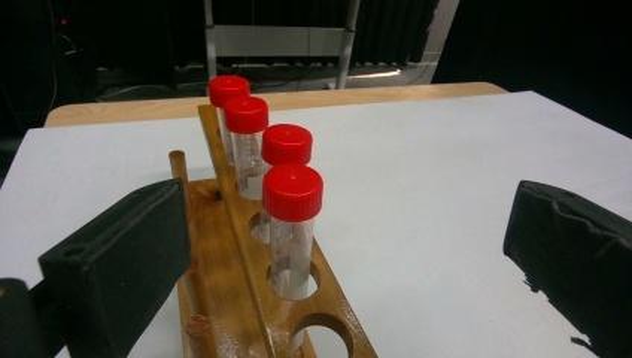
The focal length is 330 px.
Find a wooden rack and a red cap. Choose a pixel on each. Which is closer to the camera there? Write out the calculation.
Wooden rack: at (242, 322), depth ≈ 18.8 cm
Red cap: at (292, 182), depth ≈ 10.9 cm
Comparison: 10.9 < 18.8
Answer: red cap
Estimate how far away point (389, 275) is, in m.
0.25
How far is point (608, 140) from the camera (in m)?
0.50
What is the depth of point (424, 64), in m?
2.74
